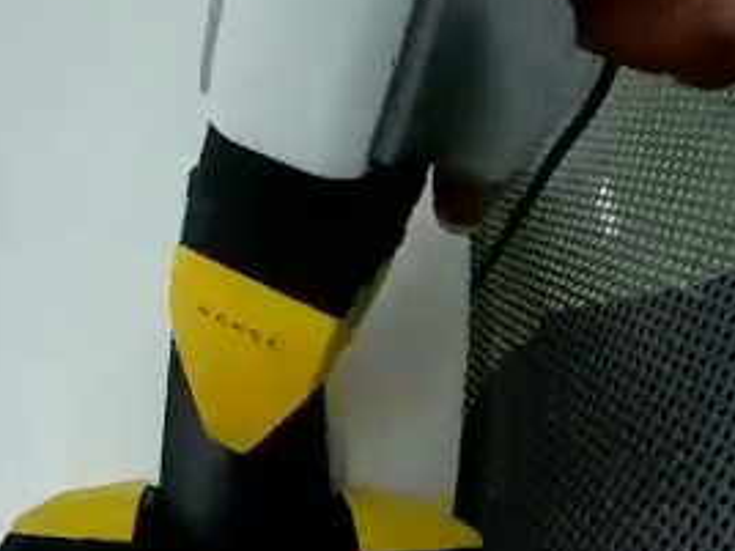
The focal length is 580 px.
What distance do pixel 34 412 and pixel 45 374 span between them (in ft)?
0.039

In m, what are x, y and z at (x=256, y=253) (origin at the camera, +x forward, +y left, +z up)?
(0.079, 0.015, 0.003)

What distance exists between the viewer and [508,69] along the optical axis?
0.216 feet

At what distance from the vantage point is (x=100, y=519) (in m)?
0.088

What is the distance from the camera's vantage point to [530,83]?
67mm

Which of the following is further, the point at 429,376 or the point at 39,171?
the point at 39,171

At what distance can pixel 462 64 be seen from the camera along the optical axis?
0.065 m

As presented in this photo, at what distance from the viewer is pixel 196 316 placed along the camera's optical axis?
3.46 inches

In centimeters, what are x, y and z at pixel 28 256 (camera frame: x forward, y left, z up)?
(15.8, 10.4, 0.4)

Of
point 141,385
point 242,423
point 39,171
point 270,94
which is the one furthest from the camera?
point 39,171

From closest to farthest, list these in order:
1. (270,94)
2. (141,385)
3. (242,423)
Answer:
(270,94)
(242,423)
(141,385)

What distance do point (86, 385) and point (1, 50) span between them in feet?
0.632

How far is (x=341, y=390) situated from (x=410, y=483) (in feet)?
0.102

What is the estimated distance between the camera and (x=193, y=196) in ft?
0.263

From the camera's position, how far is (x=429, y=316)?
170 mm

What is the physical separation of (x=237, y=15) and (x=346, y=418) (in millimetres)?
111

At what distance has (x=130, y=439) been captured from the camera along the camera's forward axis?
13.2 centimetres

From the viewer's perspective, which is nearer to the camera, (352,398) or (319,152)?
(319,152)

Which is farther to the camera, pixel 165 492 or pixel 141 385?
pixel 141 385

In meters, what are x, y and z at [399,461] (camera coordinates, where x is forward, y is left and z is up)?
(0.141, -0.009, -0.047)

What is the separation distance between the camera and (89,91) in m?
0.212

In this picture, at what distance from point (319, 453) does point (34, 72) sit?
21.3 cm

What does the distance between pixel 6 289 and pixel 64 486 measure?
6.7cm
